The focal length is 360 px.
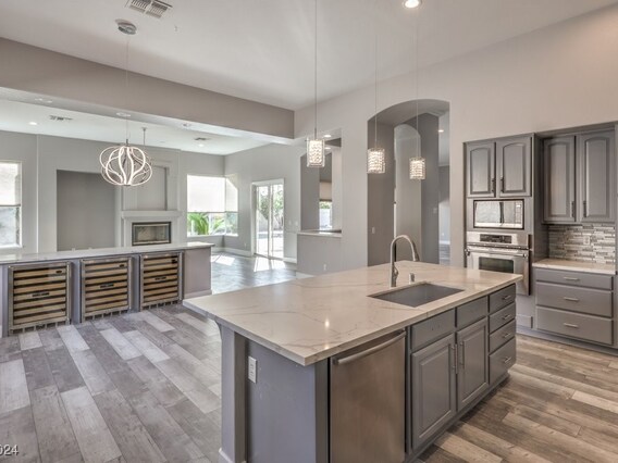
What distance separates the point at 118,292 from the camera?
490 centimetres

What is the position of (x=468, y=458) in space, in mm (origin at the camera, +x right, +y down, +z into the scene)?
(913, 1301, 2066)

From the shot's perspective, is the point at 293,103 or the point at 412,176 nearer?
the point at 412,176

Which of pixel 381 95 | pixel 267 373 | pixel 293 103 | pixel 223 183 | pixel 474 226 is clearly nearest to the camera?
pixel 267 373

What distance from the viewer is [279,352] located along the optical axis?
1.49 metres

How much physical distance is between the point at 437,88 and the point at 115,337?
197 inches

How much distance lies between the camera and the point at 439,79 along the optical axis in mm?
4705

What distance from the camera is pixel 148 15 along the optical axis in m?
3.49

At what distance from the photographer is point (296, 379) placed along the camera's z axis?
5.05 feet

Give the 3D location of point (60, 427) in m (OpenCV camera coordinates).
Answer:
(-1.65, 1.30, 2.36)

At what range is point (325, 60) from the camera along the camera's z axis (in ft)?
15.1

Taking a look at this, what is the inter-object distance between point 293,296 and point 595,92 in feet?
11.8

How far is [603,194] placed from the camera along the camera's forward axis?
11.9 feet

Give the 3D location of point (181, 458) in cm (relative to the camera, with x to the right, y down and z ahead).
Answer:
(-75, 132, 208)

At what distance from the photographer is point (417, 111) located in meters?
5.48

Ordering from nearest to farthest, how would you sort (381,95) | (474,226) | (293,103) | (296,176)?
(474,226) < (381,95) < (293,103) < (296,176)

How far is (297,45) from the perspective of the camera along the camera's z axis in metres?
4.15

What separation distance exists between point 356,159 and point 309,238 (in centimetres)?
198

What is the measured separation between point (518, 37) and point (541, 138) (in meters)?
1.15

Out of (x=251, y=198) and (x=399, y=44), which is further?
(x=251, y=198)

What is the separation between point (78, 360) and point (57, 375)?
0.31 meters

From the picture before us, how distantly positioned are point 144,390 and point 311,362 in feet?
7.01

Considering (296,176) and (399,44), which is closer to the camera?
(399,44)
